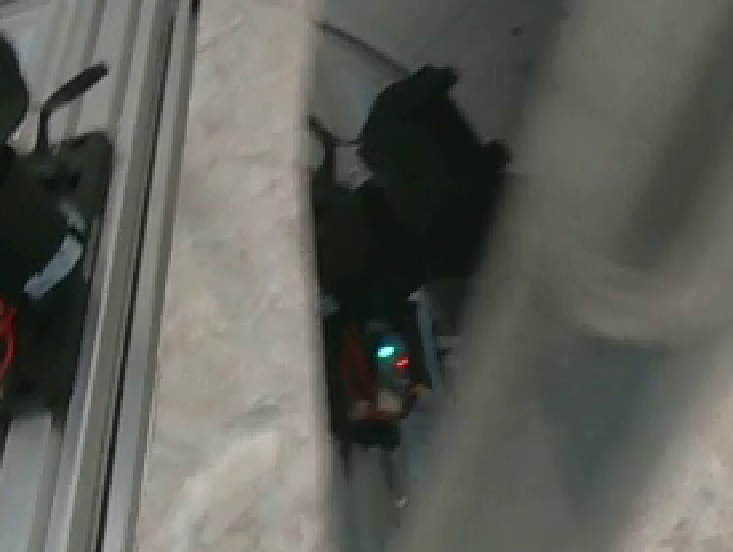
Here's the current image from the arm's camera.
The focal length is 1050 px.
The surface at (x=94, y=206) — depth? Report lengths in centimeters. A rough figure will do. 58
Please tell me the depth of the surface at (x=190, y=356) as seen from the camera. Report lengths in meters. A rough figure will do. 0.48
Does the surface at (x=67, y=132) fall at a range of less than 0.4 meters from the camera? no
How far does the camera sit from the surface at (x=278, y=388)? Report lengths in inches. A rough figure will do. 18
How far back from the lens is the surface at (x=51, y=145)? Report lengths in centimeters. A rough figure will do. 63
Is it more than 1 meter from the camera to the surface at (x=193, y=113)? no
